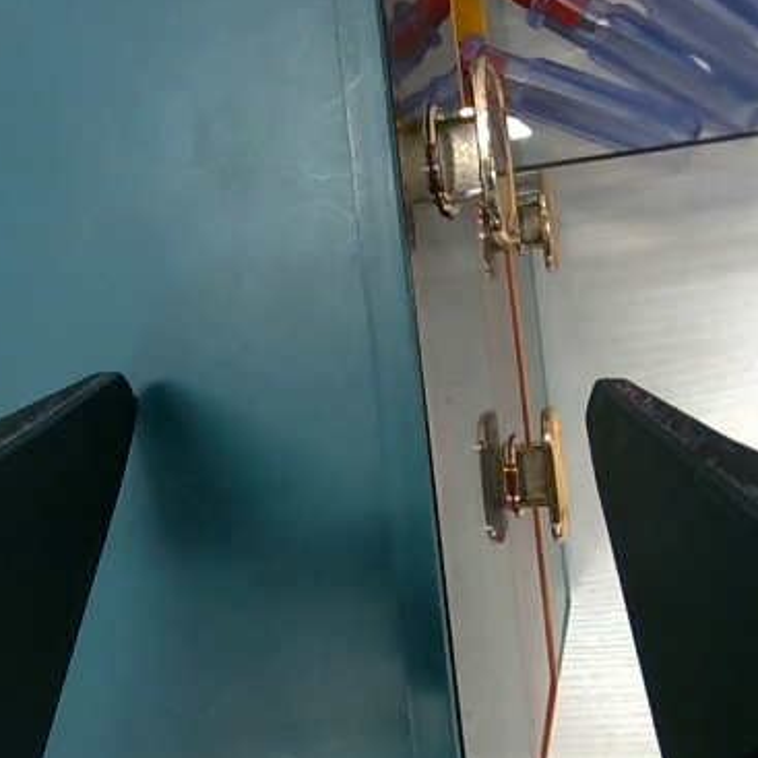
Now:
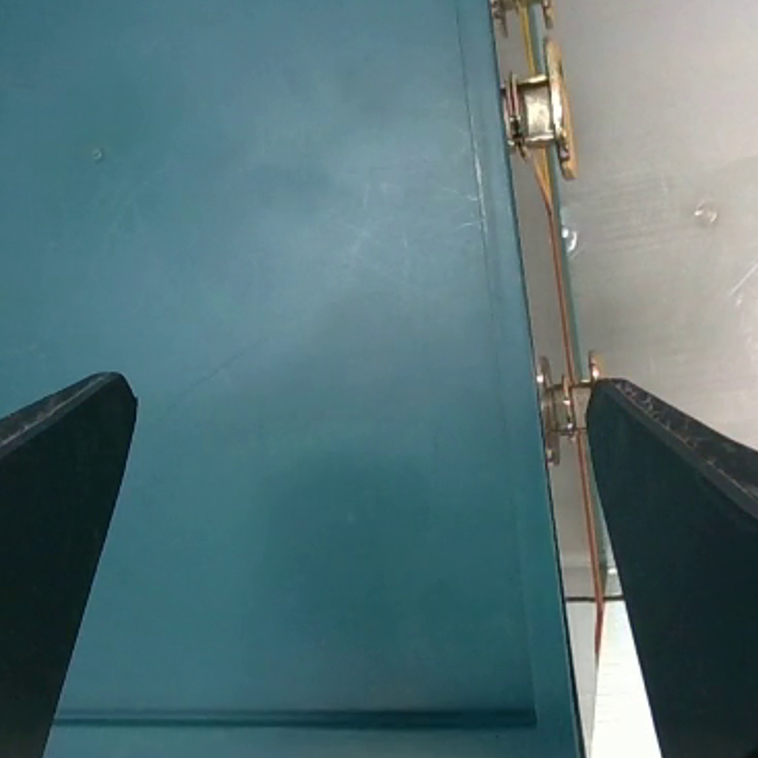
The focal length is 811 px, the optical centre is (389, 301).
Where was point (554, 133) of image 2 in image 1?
[484, 181]
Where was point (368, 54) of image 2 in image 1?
[223, 100]
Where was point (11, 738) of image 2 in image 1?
on the gripper
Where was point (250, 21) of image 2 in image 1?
[72, 50]
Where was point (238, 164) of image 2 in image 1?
[65, 247]
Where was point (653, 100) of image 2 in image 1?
hidden
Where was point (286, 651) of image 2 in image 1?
out of view
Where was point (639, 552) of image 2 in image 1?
on the gripper
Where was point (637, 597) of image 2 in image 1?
on the gripper
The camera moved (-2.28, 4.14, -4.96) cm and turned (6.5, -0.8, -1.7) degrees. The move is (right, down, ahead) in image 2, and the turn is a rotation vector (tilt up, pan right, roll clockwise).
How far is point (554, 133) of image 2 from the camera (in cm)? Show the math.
Same point in image 1: (484, 181)
Lens distortion: small
Corrected for the turn = (484, 181) rotated by (-6.5, 0.8, 1.7) degrees = (497, 277)
Disparity in y = 277 - 133 = 144 px
Pixels from centre = 277 - 301 = -24 px
Depth = (focal length * move down - pixels from centre * move ahead) / disparity = (811 * 4.14 - (-24) * (-4.96)) / 144 = (3357.54 - 119.04) / 144 = 3238.5 / 144 = 22.5 cm
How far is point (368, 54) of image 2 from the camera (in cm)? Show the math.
Same point in image 1: (223, 100)
Lens distortion: small
Corrected for the turn = (223, 100) rotated by (-6.5, 0.8, 1.7) degrees = (243, 191)
Disparity in y = 191 - 54 = 137 px
Pixels from centre = 191 - 301 = -110 px
Depth = (focal length * move down - pixels from centre * move ahead) / disparity = (811 * 4.14 - (-110) * (-4.96)) / 137 = (3357.54 - 545.6) / 137 = 2811.94 / 137 = 20.5 cm
